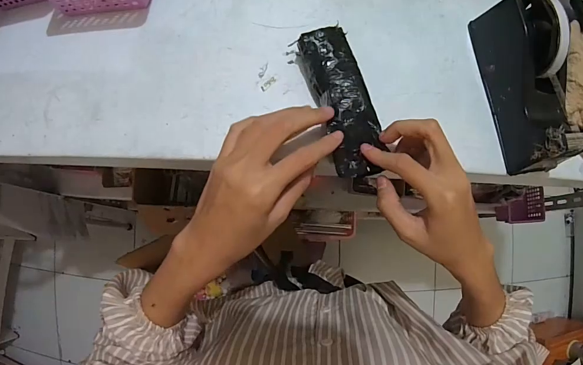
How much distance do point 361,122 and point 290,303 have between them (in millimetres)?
240

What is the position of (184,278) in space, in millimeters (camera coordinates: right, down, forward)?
(-84, 75, 269)

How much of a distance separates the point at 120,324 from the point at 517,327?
39.2 centimetres

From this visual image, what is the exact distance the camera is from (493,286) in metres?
0.289

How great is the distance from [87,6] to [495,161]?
0.409 meters

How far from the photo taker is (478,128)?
29.6 cm

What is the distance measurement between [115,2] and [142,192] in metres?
0.352

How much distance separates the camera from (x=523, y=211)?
2.475ft

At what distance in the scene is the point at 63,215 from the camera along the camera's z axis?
2.462 feet

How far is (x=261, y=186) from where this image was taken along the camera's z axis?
0.229 metres

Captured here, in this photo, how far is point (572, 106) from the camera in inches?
11.13

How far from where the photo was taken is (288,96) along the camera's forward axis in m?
0.292

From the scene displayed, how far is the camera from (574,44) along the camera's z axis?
0.277 meters

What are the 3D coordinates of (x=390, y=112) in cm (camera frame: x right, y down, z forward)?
(8.2, -5.9, 29.3)

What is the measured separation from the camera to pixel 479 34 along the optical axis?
29.6 centimetres

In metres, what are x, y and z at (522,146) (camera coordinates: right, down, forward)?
(0.198, -0.031, 0.266)
